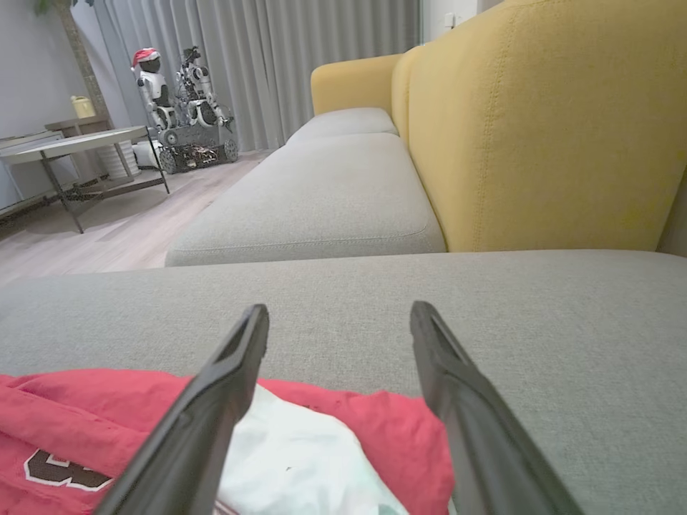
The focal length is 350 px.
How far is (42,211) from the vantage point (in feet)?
8.40

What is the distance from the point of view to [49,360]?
330mm

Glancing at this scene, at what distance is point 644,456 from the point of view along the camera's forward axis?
7.86 inches

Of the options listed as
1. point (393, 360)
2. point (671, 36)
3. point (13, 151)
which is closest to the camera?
point (393, 360)

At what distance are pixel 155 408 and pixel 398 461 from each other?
17.2 cm

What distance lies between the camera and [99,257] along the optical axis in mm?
1597

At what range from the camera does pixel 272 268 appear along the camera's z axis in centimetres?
48.1

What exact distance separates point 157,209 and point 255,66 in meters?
2.06

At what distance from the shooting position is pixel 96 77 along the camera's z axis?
3220 millimetres

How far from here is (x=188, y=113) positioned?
330.8 centimetres

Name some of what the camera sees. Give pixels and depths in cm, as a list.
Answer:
- garment (91, 422): 23.0 cm

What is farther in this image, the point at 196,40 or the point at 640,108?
the point at 196,40

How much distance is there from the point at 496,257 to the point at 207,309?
1.184 ft

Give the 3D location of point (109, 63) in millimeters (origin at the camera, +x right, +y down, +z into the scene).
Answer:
(-2328, -1938, 3524)

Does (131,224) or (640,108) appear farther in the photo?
(131,224)

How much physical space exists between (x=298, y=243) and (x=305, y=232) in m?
0.03

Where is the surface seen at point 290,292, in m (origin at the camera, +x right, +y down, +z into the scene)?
(-0.060, 0.040, 0.398)

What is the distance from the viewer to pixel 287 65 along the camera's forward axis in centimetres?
351.3
